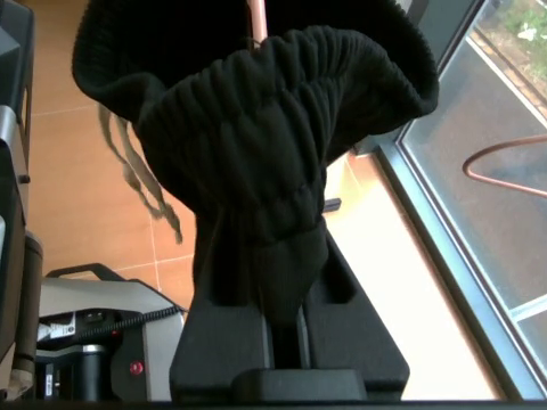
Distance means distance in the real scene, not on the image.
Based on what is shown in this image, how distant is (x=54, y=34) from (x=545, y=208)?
2236 millimetres

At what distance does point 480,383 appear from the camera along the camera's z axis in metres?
1.171

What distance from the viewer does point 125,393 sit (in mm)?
804

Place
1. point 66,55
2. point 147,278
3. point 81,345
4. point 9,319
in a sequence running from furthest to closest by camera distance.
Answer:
1. point 66,55
2. point 147,278
3. point 81,345
4. point 9,319

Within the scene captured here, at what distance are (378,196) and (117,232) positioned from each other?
1008 millimetres

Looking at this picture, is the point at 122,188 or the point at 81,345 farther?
the point at 122,188

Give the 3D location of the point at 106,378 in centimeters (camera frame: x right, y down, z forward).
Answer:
(-39.4, 41.1, 83.0)

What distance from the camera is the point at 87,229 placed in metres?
1.252

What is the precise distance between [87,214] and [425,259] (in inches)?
48.75

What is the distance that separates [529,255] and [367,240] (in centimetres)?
48.7

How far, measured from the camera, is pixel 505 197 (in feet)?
4.095

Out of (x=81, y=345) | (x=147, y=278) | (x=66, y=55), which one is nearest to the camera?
(x=81, y=345)

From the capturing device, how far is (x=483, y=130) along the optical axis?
4.085 feet

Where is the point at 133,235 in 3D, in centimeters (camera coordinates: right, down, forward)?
(-49.8, 10.7, 127.1)

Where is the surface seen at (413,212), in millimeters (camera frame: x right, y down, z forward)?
(526, 28, 1455)

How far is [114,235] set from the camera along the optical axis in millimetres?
1260

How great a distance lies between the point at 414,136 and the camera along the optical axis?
155.2 centimetres

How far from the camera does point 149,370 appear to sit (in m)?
0.829

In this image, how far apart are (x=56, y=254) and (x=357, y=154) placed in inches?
48.70

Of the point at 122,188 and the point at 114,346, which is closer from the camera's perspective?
the point at 114,346

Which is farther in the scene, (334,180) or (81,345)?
(334,180)

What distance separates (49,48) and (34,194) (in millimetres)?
916

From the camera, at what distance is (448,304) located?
1.299 meters
